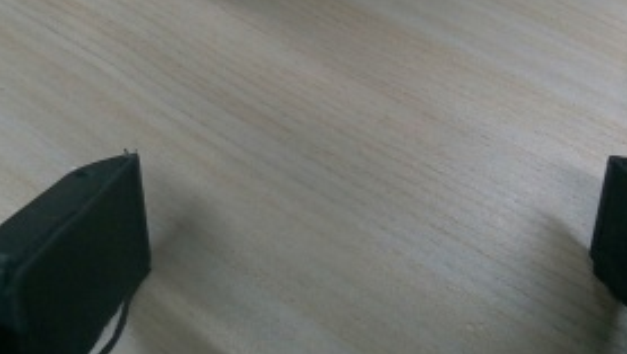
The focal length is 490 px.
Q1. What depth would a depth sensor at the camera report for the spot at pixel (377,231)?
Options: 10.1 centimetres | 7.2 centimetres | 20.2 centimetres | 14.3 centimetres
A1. 10.1 centimetres

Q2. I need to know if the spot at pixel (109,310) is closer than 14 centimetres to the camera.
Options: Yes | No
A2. Yes

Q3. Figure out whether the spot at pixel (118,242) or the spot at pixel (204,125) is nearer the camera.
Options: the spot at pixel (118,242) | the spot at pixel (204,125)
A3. the spot at pixel (118,242)

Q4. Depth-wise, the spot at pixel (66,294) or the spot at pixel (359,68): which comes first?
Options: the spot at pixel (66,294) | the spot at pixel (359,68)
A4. the spot at pixel (66,294)

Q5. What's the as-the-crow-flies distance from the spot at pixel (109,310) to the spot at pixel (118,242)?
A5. 1.0 centimetres

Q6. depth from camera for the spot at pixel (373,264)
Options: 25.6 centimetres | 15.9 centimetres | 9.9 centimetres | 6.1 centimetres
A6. 9.9 centimetres

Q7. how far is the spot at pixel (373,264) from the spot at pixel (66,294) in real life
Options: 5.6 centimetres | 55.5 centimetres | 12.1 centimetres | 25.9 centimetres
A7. 5.6 centimetres

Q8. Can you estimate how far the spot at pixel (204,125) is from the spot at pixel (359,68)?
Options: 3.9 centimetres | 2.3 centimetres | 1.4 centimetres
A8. 3.9 centimetres

